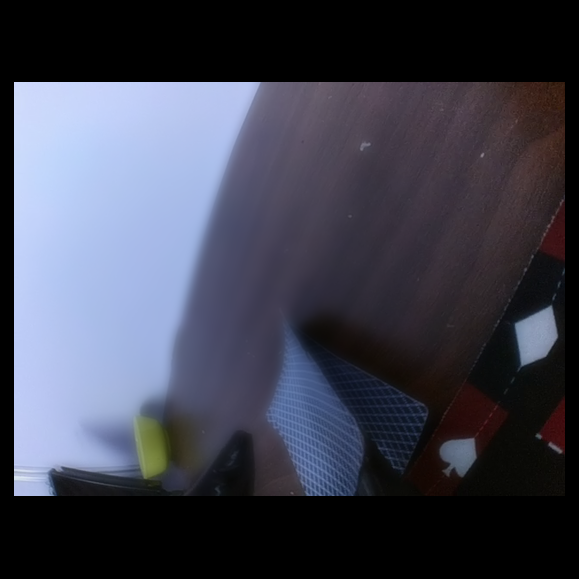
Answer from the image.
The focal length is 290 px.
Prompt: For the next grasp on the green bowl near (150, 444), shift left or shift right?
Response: Left, as far as I can tell.

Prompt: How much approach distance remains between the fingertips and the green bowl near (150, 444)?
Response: Looks like 17.7 centimeters.

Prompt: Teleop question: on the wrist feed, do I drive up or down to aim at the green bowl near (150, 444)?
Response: Should be down.

